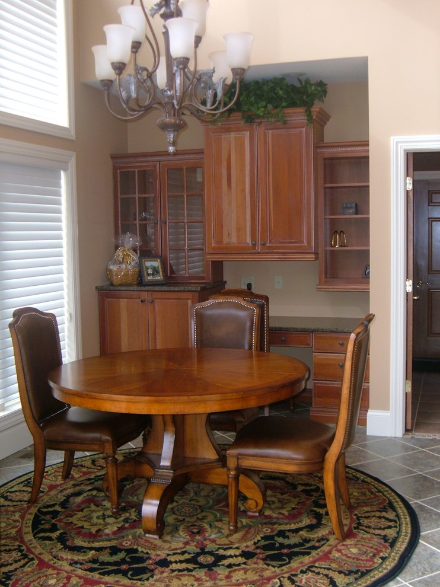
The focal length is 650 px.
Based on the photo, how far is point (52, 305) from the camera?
4.63 meters

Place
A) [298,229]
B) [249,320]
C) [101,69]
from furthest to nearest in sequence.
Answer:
[298,229], [249,320], [101,69]

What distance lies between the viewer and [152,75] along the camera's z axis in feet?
10.6

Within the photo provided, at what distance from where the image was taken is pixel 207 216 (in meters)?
4.96

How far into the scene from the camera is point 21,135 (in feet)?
13.7

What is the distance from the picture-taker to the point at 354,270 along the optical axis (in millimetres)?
5133

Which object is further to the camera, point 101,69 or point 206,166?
point 206,166

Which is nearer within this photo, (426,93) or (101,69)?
(101,69)

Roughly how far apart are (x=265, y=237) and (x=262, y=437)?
2153 millimetres

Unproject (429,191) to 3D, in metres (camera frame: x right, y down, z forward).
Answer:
(2.24, -1.09, 6.91)

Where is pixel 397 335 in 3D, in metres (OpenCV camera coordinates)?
(1.22, 0.29, 4.43)

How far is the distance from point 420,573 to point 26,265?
9.87ft

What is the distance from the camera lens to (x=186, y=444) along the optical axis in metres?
3.23

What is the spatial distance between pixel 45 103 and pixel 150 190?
116 centimetres

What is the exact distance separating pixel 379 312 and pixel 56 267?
91.3 inches

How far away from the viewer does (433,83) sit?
424cm

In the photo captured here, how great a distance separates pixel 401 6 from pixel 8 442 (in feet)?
12.6

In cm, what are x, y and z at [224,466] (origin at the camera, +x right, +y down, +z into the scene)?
(2, 87, 326)

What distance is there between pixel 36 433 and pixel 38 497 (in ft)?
1.47

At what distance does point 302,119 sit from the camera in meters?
4.70

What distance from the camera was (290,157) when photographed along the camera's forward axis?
15.6 ft

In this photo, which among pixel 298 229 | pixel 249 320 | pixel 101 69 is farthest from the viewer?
pixel 298 229

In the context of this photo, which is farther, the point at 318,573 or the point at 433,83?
the point at 433,83
